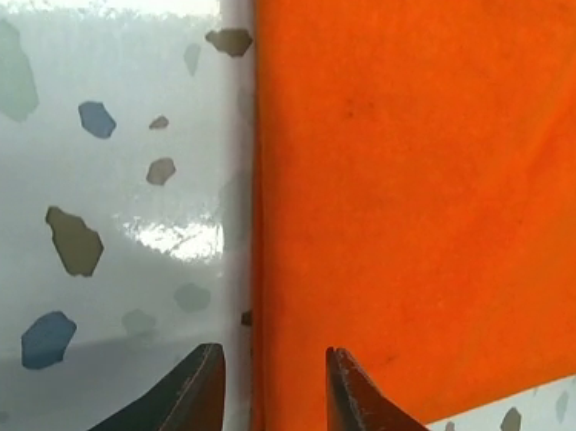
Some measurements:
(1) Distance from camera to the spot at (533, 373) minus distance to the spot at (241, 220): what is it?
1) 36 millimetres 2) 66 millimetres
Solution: 2) 66 millimetres
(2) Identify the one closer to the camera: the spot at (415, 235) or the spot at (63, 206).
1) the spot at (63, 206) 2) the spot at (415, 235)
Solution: 1) the spot at (63, 206)
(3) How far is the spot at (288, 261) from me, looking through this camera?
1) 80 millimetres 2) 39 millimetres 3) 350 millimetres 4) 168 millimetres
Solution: 4) 168 millimetres
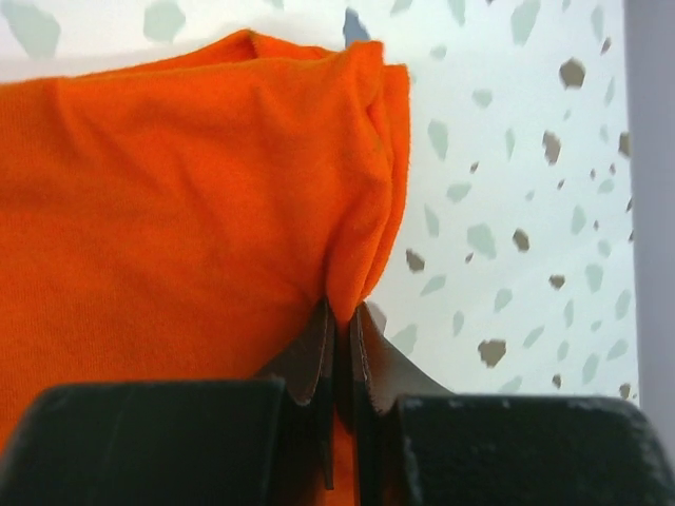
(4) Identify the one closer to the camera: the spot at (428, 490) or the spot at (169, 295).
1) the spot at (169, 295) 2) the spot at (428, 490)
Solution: 2) the spot at (428, 490)
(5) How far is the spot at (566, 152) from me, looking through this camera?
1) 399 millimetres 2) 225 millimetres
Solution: 2) 225 millimetres
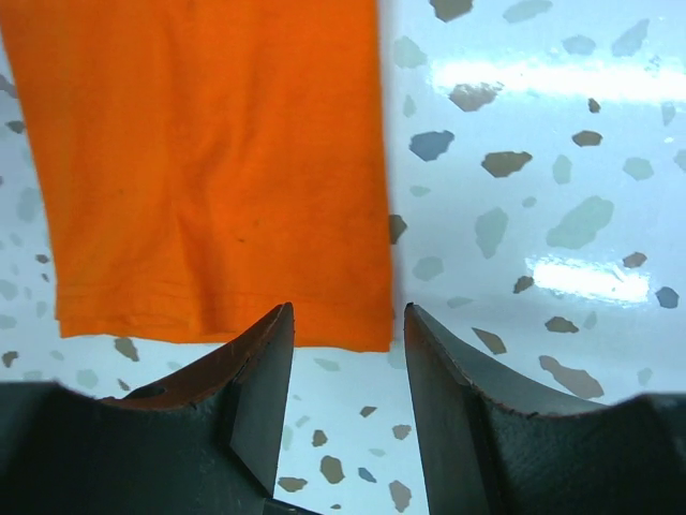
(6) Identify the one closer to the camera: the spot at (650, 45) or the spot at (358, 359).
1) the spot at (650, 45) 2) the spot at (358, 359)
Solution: 1) the spot at (650, 45)
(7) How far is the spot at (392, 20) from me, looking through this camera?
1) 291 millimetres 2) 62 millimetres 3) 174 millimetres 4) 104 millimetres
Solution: 3) 174 millimetres
